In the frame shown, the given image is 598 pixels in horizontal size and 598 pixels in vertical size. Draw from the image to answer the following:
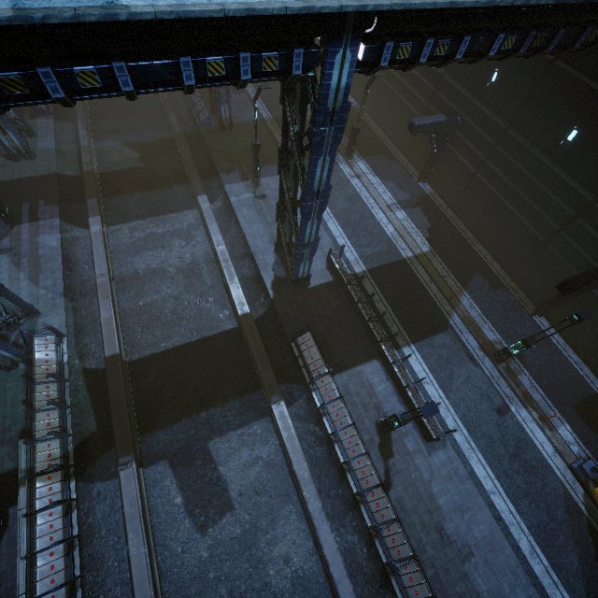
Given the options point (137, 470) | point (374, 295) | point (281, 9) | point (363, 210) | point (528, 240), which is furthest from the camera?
point (363, 210)

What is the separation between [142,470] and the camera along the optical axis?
504 inches

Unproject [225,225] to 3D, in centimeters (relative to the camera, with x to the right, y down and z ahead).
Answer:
(-489, -489, 1994)

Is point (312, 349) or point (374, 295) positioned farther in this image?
point (374, 295)

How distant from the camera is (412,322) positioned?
1659cm

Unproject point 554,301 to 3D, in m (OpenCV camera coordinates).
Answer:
(13.77, 0.13, 16.11)

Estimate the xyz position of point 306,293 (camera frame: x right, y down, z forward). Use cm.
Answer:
(40, -29, 1688)

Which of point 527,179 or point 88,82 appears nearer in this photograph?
point 88,82

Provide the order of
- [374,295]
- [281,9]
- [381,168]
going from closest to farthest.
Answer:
[281,9] → [374,295] → [381,168]

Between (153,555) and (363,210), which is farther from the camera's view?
(363,210)

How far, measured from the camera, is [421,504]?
487 inches

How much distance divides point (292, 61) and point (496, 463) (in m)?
17.1

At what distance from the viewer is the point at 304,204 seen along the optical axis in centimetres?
1186

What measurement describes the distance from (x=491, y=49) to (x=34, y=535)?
2178 centimetres

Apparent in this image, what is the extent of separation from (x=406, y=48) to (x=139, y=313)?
53.5ft

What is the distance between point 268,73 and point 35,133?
23.0 meters

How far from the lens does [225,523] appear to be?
40.3 feet

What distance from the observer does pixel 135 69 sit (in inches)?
252

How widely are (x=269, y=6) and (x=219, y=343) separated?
535 inches

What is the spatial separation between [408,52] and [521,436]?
1635 cm

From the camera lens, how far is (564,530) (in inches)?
488

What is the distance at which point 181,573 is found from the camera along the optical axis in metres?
11.4

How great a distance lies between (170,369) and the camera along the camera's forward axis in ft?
49.8
